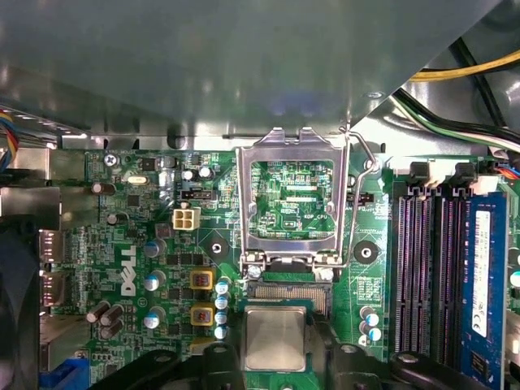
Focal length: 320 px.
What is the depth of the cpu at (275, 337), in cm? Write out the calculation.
Actual size ≈ 3.2 cm
Opposite edges: (275, 306), (275, 370)
Size in pixels = 370 - 306 = 64 px
Distance from the camera = focal length * actual size / size in pixels = 320 * 3.2 / 64 = 16.0 cm
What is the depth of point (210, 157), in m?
0.165
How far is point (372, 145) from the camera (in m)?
0.169
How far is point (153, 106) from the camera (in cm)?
11.3
